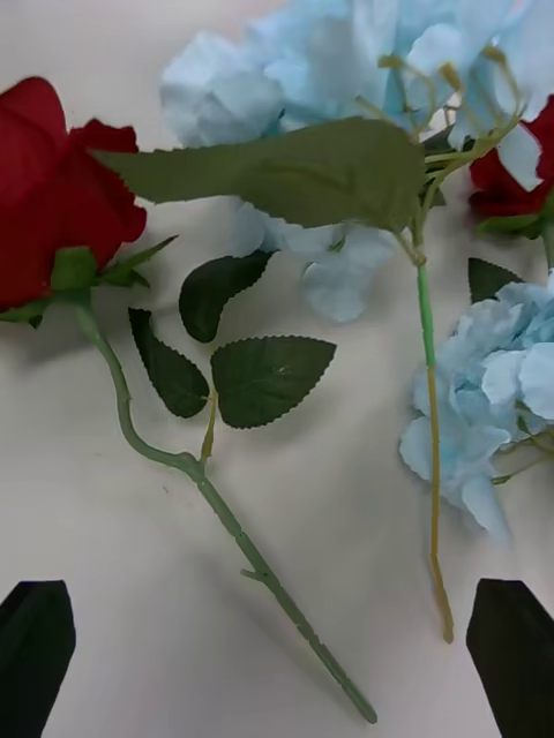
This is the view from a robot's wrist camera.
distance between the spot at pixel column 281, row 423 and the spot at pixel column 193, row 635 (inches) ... 4.1
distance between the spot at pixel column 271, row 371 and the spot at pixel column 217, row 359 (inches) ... 0.9
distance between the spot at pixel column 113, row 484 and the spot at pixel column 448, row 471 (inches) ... 6.5
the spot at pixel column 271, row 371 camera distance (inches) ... 6.5
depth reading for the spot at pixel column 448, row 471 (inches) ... 9.2
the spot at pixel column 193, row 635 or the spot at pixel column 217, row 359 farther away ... spot at pixel column 193, row 635
